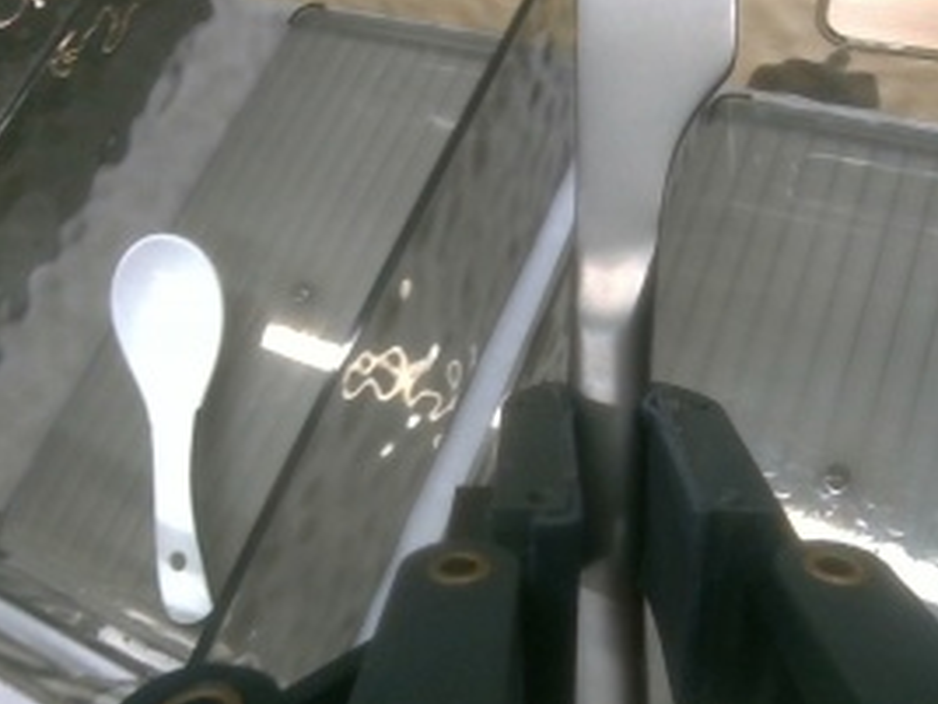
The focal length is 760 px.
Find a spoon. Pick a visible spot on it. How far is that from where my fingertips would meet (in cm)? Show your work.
Where the fingertips would meet: pixel (598, 437), depth ≈ 11.2 cm
Spoon: pixel (166, 281), depth ≈ 26.9 cm
Ahead = object depth - fingertip depth = 26.9 - 11.2 = 15.7 cm
Right of the fingertips ≈ -14.1 cm
Down from the fingertips ≈ -4.6 cm
Total distance = √(ahead² + right² + down²) = √(15.7² + (-14.1)² + (-4.6)²) = 21.6 cm
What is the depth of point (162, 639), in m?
0.245
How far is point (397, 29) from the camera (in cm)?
31.7
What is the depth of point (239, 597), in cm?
16.9
